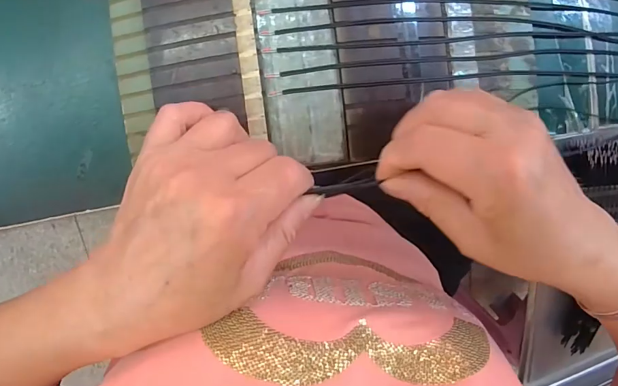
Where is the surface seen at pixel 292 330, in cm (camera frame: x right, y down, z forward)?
(-0.7, 6.5, 19.1)

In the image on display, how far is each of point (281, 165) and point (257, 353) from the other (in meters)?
0.086

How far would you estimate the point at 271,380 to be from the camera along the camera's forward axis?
171mm

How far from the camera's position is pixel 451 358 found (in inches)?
7.49

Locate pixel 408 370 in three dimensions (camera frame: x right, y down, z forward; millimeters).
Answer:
(49, 85, 184)

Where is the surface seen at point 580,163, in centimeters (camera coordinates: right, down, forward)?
(38.8, -4.4, 50.4)

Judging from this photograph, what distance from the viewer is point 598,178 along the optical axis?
0.492 meters

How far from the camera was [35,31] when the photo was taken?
21.7cm

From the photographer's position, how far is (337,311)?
0.681 feet

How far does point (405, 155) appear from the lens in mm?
184

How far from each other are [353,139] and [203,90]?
9.2 centimetres

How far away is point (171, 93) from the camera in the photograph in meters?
0.227

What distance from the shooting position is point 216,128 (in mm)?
196

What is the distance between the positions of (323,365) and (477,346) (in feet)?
0.286

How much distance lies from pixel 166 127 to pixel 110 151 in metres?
0.076

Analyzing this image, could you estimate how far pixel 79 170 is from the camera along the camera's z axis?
24.3 cm
